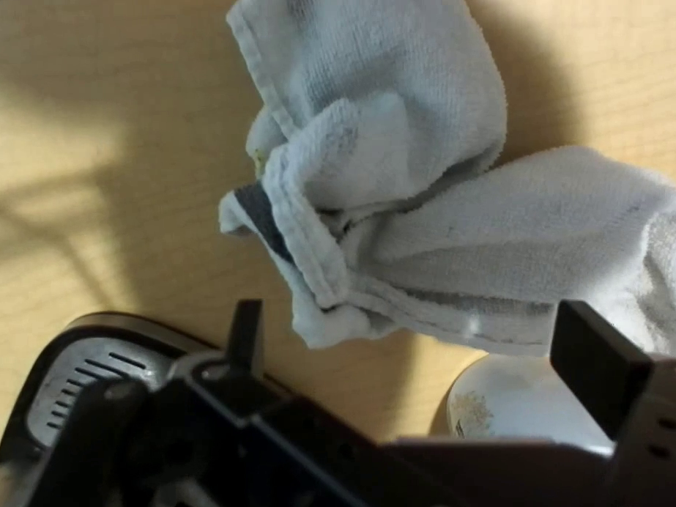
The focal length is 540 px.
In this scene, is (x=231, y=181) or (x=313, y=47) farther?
(x=231, y=181)

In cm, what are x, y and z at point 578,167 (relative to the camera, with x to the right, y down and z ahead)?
(9.6, -3.4, 22.2)

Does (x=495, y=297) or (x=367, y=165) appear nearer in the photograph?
(x=367, y=165)

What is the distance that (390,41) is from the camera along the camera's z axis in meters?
0.204

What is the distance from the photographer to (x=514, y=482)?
0.088 meters

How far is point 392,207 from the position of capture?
9.24 inches

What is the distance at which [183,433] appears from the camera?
110 mm

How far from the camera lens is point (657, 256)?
0.739ft

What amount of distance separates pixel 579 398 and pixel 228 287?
0.184 m

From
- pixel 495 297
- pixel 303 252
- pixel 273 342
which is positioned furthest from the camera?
pixel 273 342

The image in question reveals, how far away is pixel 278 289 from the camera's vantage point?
284mm

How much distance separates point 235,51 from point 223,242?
9.3cm

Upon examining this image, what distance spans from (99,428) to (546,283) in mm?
180

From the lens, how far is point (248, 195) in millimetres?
216

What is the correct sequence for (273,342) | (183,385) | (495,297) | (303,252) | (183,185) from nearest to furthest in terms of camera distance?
(183,385) < (303,252) < (495,297) < (183,185) < (273,342)

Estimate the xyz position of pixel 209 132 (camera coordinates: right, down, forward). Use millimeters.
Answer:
(-62, -58, 257)

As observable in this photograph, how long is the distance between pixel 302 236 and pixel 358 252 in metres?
0.043

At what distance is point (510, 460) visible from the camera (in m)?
0.093

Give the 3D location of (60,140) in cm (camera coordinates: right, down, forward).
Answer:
(-13.5, -5.5, 25.5)

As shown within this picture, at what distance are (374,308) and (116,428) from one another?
15.0 centimetres

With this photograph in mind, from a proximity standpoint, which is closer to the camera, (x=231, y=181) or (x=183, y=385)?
(x=183, y=385)

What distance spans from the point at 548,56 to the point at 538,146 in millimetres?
41

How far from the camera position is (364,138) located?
0.663 feet
